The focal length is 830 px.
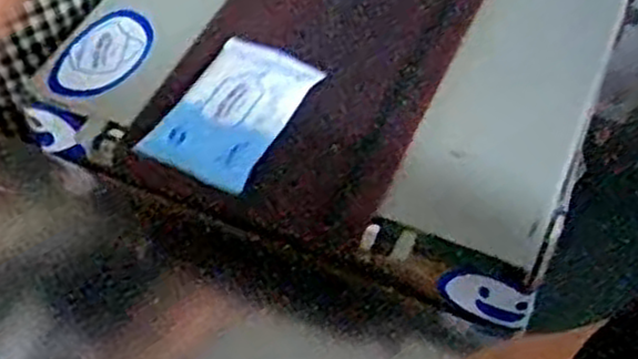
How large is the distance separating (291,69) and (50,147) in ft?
0.789

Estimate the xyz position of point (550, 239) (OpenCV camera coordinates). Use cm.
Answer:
(18.8, 4.9, 66.6)

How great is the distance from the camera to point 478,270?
0.616 meters

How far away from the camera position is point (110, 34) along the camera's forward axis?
2.527 feet

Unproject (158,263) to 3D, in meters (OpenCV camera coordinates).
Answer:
(-0.153, 0.080, 0.814)

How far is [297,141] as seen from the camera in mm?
733

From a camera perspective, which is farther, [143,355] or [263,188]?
[143,355]

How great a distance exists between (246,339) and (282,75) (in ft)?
0.879

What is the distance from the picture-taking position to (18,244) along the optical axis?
83.2cm

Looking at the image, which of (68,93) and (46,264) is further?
(46,264)

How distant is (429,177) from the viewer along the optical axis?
69.4 cm

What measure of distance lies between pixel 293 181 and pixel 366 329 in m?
0.152

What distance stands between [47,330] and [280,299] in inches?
9.74

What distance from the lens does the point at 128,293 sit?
2.730ft

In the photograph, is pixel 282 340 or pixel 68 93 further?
pixel 282 340

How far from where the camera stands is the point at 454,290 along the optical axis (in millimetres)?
650

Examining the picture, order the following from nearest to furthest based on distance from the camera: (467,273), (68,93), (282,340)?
(467,273) → (68,93) → (282,340)

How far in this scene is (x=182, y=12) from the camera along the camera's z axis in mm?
1335

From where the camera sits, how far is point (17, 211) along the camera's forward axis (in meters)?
0.822

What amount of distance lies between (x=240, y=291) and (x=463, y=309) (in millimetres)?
234

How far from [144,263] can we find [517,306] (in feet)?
1.222

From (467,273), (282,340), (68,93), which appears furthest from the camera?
(282,340)

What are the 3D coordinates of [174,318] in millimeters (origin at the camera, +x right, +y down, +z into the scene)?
(-140, 136, 829)
